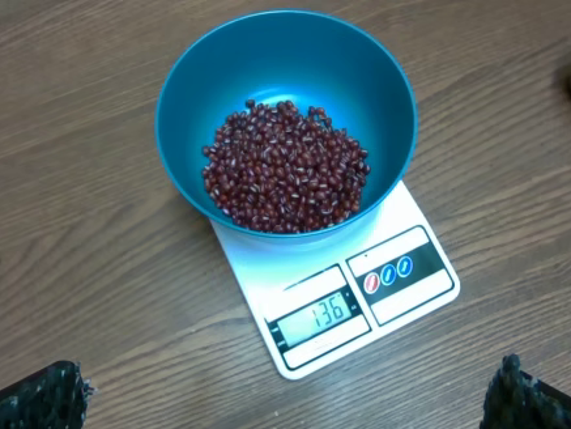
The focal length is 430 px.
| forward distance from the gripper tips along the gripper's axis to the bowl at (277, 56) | 28 centimeters |
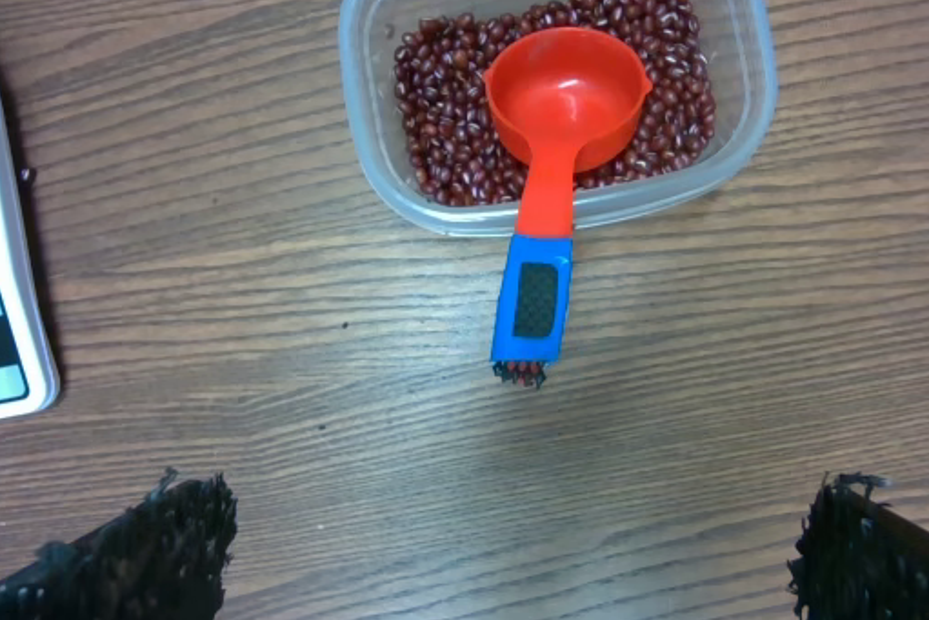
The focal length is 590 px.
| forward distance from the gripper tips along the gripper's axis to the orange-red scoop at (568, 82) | 21 centimeters |
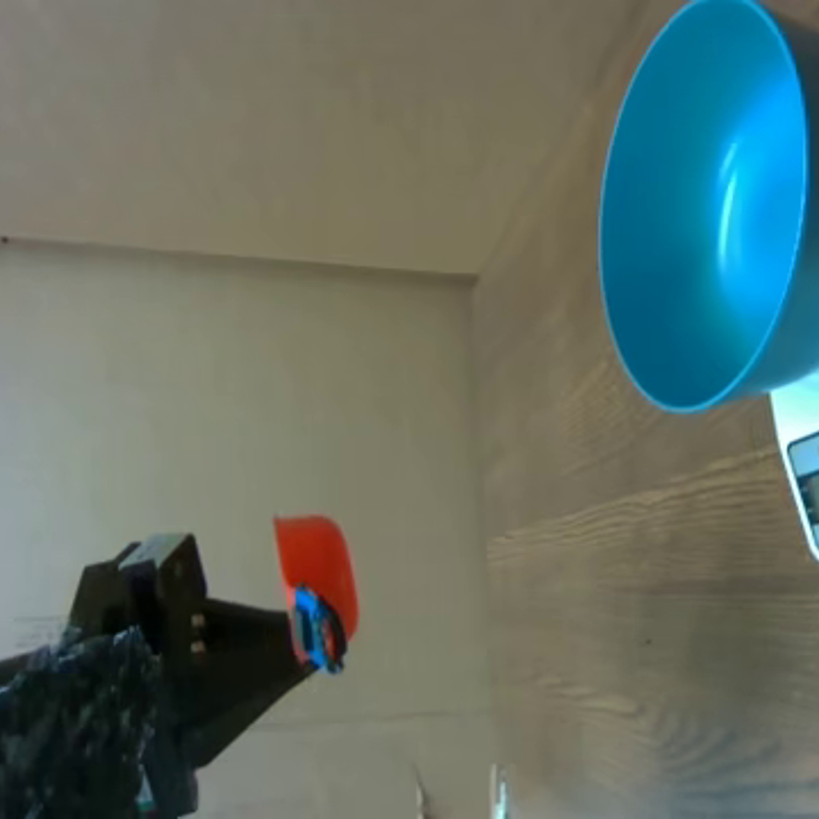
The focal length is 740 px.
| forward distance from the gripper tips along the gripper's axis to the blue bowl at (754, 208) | 30 centimeters |
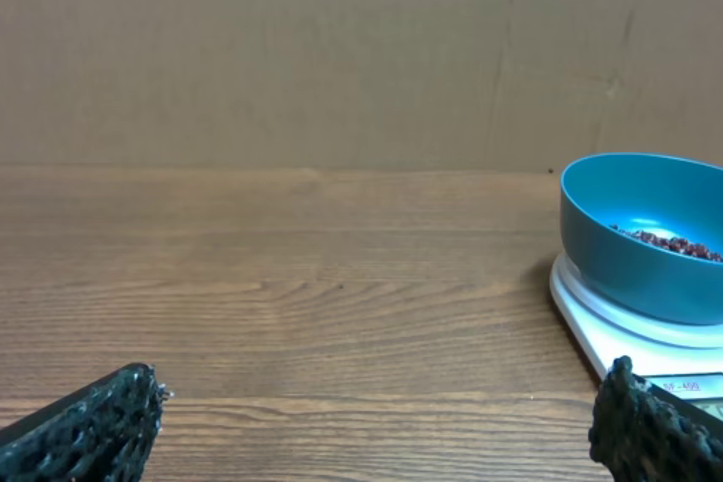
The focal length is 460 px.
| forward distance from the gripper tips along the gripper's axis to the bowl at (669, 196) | 30 centimeters |
